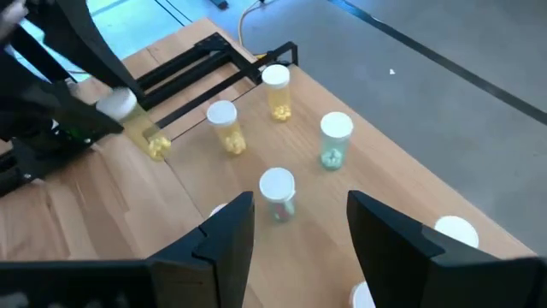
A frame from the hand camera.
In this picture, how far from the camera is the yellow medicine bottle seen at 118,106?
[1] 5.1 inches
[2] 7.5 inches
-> 2
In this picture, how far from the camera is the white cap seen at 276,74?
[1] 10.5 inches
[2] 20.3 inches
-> 1
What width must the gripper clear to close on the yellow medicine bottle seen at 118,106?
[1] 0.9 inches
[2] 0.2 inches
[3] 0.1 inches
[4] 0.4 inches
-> 1
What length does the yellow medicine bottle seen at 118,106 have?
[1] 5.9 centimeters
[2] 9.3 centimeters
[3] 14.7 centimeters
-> 1
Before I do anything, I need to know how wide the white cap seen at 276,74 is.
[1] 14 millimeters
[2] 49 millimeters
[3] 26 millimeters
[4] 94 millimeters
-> 3
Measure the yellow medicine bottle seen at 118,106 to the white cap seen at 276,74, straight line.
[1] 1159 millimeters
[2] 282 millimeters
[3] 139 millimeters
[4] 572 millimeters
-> 3
